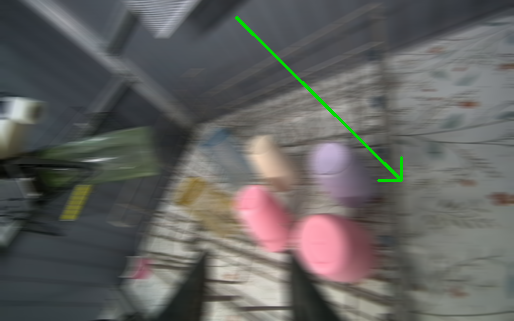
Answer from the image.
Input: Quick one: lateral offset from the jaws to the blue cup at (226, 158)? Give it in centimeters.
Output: left 4.4 cm
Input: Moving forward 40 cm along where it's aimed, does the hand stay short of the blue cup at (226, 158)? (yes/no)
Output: no
